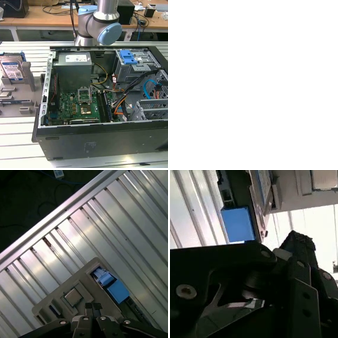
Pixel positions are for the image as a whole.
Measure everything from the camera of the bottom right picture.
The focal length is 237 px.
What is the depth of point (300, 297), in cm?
9.0
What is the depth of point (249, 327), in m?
0.08
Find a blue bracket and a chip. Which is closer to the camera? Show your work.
Blue bracket: pixel (238, 224), depth ≈ 17.5 cm
Chip: pixel (324, 175), depth ≈ 29.2 cm
Comparison: 17.5 < 29.2
Closer: blue bracket
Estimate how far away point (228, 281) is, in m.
0.10
